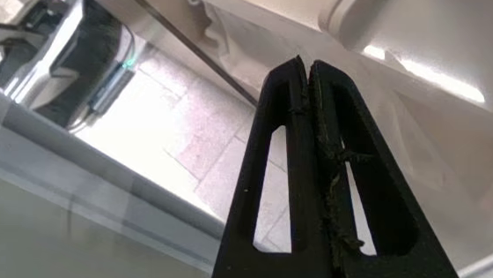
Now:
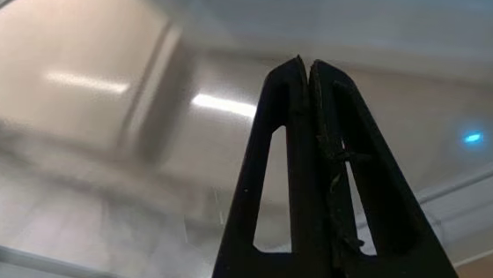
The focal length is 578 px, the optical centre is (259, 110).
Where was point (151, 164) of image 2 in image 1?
[348, 49]
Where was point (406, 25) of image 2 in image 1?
out of view
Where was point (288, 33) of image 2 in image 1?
out of view
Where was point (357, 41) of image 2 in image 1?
out of view
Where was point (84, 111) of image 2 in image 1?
out of view
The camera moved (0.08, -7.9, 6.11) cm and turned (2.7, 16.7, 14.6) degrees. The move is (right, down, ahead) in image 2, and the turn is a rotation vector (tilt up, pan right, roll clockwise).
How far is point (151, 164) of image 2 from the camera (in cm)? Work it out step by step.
Same point in image 1: (348, 49)
Lens distortion: small
Corrected for the turn = (348, 49) rotated by (-2.7, -16.7, -14.6) degrees = (165, 77)
Parallax in y = 77 − 164 = -87 px
Pixels from centre = 77 − 110 = -33 px
Depth = (focal length × move down − pixels from centre × move ahead) / parallax = (578 × (-7.9) − (-33) × 6.11) / (-87) = (-4566.2 − (-201.63)) / (-87) = -4364.57 / (-87) = 50.2 cm
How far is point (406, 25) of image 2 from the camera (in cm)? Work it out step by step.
Same point in image 1: out of view, so can't triangulate
Estimated depth ≈ 39.6 cm
